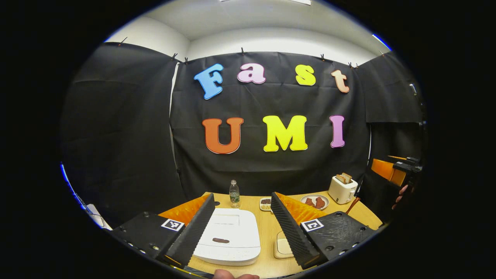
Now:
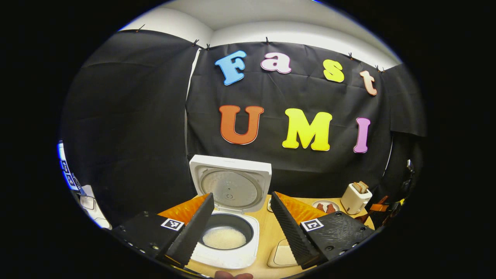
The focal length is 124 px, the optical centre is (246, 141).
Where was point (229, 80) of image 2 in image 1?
[209, 94]
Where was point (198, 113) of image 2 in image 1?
[182, 127]
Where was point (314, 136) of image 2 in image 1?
[292, 138]
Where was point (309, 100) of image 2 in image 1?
[284, 106]
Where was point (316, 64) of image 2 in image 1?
[288, 70]
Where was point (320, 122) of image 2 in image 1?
[296, 125]
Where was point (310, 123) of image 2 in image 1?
[286, 127]
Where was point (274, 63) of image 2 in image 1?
[249, 74]
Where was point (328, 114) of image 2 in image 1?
[302, 117]
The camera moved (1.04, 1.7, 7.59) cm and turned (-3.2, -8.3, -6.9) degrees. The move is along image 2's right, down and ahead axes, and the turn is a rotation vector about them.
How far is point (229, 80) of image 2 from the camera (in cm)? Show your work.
Match in image 1: (209, 94)
Lens distortion: too large to triangulate
Depth ≈ 83.3 cm
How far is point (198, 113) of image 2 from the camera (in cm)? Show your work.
Match in image 1: (182, 127)
Lens distortion: too large to triangulate
Depth ≈ 88.0 cm
